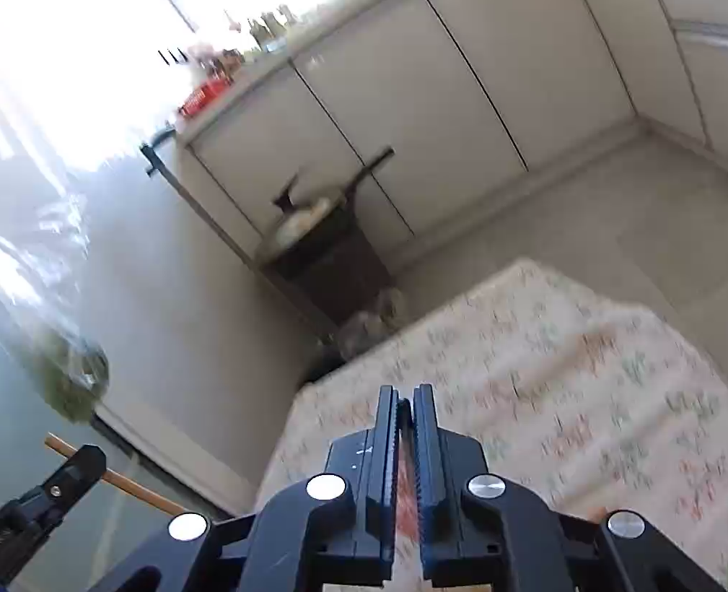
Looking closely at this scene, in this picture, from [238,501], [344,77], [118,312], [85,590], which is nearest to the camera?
[85,590]

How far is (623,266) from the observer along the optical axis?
2.796ft

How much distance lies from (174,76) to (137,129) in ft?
1.457

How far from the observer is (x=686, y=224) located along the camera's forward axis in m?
0.798

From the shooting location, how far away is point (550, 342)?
0.479 m

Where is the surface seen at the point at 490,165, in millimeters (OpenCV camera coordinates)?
(372, -387, 1242)

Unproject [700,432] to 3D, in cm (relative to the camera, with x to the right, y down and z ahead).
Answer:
(29.0, 12.2, 29.3)

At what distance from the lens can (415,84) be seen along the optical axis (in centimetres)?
111.6

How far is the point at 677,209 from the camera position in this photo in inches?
33.39

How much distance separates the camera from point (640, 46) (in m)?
0.823

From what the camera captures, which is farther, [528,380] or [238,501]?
[238,501]

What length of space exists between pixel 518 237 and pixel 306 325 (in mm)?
685

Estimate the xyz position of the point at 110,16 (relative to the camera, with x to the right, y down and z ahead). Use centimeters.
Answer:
(-87.6, -91.7, 109.2)

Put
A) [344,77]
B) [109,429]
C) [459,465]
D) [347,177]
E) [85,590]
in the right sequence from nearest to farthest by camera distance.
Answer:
[459,465] < [85,590] < [109,429] < [344,77] < [347,177]

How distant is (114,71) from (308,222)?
77.4 centimetres

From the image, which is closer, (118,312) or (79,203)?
(79,203)

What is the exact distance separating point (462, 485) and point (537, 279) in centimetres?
55.8

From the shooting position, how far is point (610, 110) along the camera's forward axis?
110.8 centimetres

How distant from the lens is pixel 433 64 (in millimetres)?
1081

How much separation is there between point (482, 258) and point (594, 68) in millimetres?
669

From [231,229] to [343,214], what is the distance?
390mm

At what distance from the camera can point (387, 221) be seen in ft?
4.438

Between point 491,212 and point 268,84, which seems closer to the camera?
point 268,84
